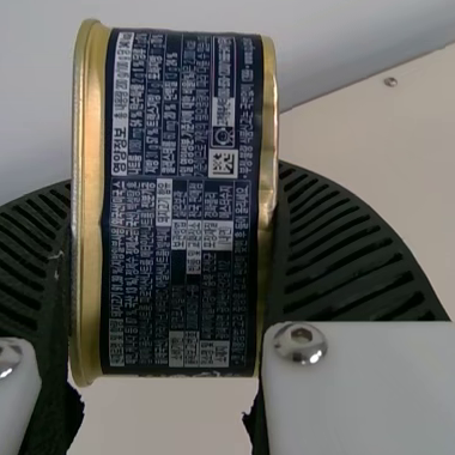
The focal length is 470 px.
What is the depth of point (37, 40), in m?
0.397
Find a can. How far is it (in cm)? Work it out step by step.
Location: (174, 109)
Edge pixels: (172, 375), (176, 31)
Span in pixels = sqrt((176 - 172)**2 + (375 - 31)**2) = 344 px
Physical span ~ 7.9 cm
Distance = focal length * physical span / span in pixels = 470 * 7.9 / 344 = 10.8 cm
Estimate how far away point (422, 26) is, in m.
0.576
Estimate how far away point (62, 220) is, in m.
0.107
